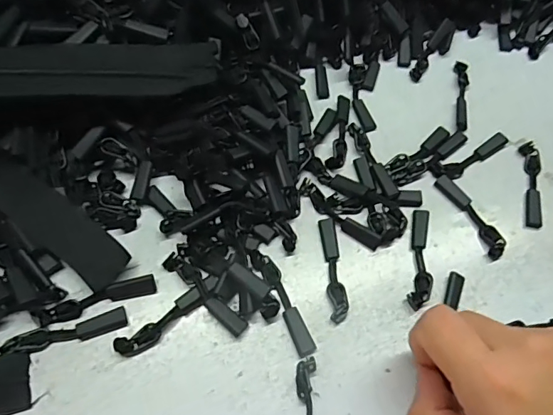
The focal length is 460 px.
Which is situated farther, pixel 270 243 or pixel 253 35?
pixel 253 35

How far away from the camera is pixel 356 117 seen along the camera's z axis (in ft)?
0.969

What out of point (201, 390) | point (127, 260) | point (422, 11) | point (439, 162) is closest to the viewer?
point (201, 390)

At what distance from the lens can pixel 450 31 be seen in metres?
0.321

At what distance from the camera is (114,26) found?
0.265 meters

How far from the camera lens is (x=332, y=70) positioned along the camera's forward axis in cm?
31.5

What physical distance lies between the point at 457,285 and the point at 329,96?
0.480 feet

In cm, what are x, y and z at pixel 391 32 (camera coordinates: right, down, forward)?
(8.2, -12.3, 31.6)

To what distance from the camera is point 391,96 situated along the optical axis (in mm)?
308

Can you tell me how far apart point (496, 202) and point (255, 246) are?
149mm

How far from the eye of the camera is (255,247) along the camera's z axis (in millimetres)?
256

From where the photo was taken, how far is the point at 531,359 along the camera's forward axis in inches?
6.52

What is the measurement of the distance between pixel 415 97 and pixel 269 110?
0.357ft

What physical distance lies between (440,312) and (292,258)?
91 millimetres

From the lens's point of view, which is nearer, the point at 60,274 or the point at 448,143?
the point at 60,274

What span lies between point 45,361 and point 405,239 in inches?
7.71

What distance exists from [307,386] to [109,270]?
0.382ft

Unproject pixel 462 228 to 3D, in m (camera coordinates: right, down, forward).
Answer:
(0.110, 0.013, 0.261)

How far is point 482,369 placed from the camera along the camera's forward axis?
0.548 feet

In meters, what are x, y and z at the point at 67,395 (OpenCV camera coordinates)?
(-0.098, 0.089, 0.228)

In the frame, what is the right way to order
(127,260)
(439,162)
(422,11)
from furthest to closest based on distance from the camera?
(422,11) → (439,162) → (127,260)

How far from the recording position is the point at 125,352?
233 millimetres

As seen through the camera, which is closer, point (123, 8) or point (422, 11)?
point (123, 8)
